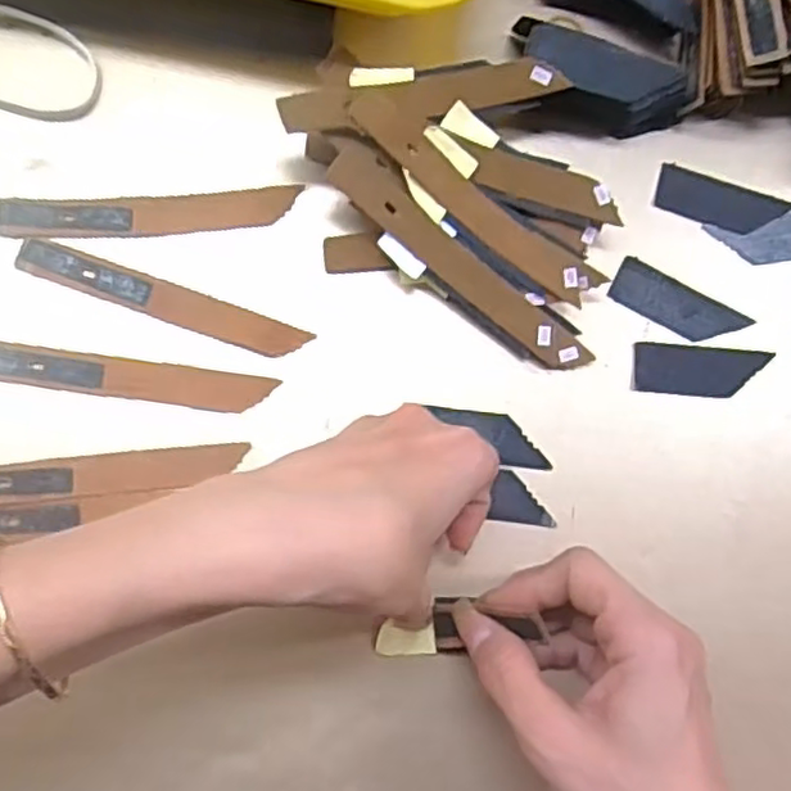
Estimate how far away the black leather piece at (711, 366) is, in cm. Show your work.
Edges: (633, 347), (772, 359)
True size: about 6.3 cm
Size in pixels = sqrt((772 - 633)^2 + (359 - 347)^2) = 140 px
Focal length: about 800 px
Depth = focal length * true size / size in pixels = 800 * 6.3 / 140 = 36.0 cm
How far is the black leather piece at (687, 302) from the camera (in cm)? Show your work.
Edges: (624, 258), (751, 325)
True size: about 6.5 cm
Size in pixels = sqrt((751 - 624)^2 + (325 - 258)^2) = 144 px
Depth = focal length * true size / size in pixels = 800 * 6.5 / 144 = 36.1 cm
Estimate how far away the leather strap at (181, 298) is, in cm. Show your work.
Edges: (20, 249), (298, 347)
True size: about 12.4 cm
Size in pixels = sqrt((298 - 20)^2 + (347 - 249)^2) = 295 px
Depth = focal length * true size / size in pixels = 800 * 12.4 / 295 = 33.6 cm
